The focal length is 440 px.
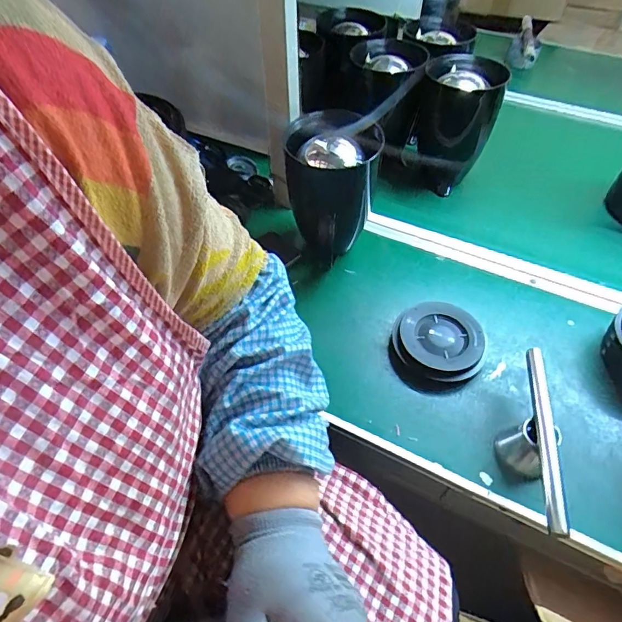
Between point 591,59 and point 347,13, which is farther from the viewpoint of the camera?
point 591,59

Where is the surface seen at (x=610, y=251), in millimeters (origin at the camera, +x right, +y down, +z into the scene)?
(525, -105, 769)

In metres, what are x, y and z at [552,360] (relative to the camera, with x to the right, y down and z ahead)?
(0.320, 0.065, 0.581)

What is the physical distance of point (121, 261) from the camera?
0.217 meters

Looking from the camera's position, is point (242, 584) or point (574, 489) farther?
point (574, 489)

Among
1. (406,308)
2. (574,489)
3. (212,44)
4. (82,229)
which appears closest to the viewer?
(82,229)

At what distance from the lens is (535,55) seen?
106.5cm

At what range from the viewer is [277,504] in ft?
0.949

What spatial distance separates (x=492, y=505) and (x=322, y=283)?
35.6 centimetres

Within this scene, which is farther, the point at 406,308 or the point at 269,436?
the point at 406,308

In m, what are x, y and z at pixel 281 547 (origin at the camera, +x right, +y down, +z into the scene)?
(-0.018, 0.144, 0.267)

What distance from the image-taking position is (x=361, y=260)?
2.266ft

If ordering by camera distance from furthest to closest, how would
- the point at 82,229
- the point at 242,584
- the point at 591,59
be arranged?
1. the point at 591,59
2. the point at 242,584
3. the point at 82,229

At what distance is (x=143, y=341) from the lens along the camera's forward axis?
0.766ft

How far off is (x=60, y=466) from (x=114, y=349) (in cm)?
5.9

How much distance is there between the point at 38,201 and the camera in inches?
7.03

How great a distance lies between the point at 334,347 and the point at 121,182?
0.393 metres

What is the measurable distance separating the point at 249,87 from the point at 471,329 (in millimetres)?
487

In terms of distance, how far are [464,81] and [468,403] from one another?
0.498m

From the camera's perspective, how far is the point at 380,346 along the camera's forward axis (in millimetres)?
584

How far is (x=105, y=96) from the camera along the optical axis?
0.715ft

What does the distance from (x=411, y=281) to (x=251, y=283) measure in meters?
0.386

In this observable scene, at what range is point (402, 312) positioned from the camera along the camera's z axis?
1.992 ft
